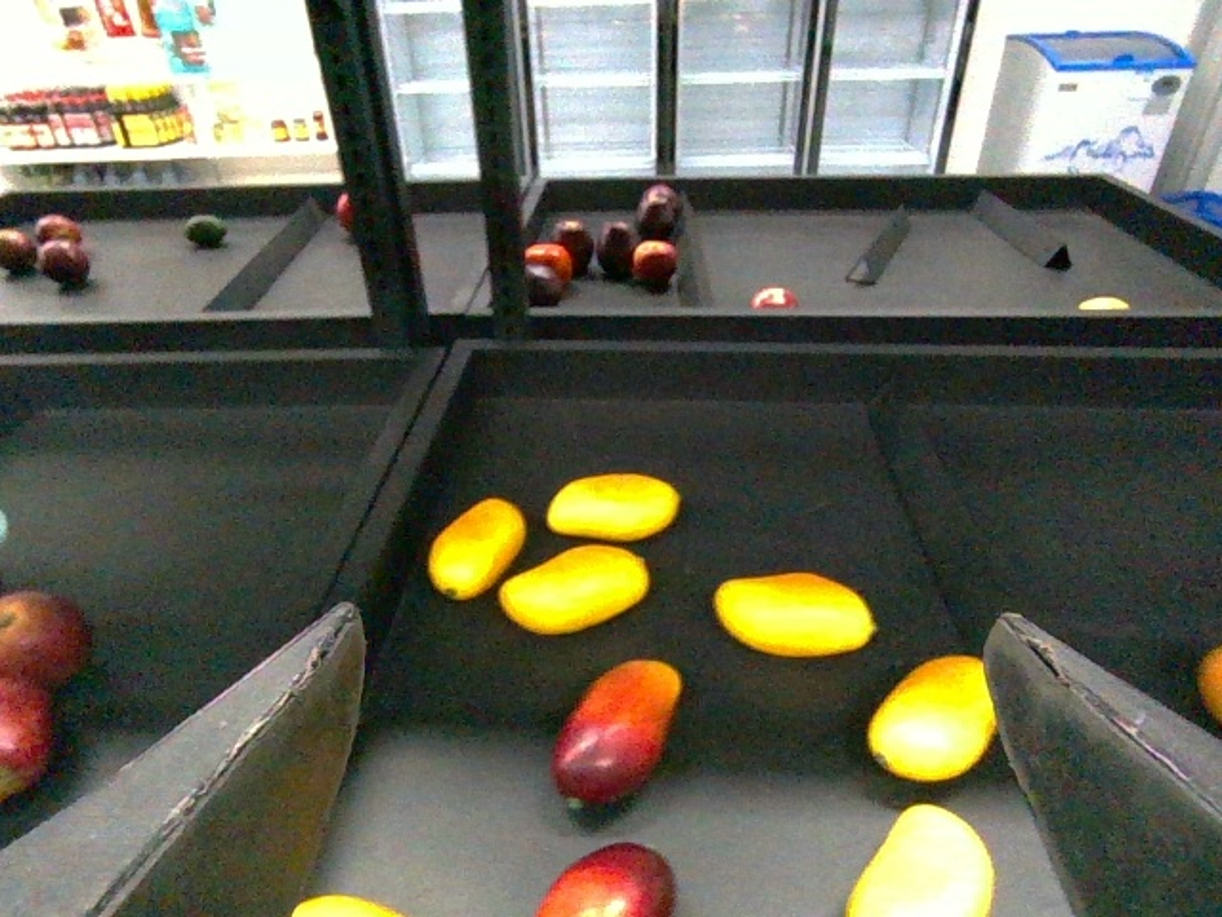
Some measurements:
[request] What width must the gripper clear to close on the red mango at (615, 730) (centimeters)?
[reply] 6.5
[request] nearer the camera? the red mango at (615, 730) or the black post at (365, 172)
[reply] red mango
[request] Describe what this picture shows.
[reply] A gripper's two jaws reach over a black display bin holding yellow and red mango-like fruit in a shop, with more produce bins, shelves of bottles and tall glass-fronted units behind.
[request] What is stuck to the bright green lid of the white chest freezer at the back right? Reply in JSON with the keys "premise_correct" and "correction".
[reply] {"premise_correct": false, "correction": "The trim around the lid of the white chest freezer is blue, not green."}
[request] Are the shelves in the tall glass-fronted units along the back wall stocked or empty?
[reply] The shelves in those tall units look empty.
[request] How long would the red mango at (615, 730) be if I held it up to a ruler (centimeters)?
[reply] 11.7
